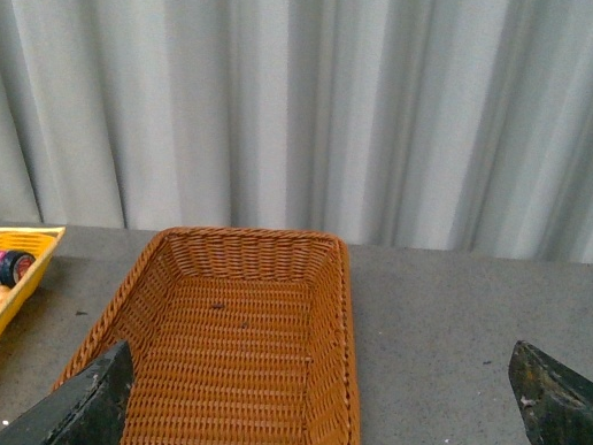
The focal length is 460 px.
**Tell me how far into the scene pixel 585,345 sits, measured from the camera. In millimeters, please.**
Approximately 526 millimeters.

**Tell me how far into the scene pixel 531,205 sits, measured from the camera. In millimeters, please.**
Approximately 671 millimeters.

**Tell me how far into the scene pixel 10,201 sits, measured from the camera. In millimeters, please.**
Approximately 729 millimeters.

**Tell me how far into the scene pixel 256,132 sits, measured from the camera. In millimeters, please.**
Approximately 664 millimeters.

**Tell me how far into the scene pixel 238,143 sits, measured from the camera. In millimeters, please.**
Approximately 682 millimeters.

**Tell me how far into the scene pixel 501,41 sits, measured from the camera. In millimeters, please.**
Approximately 585 millimeters.

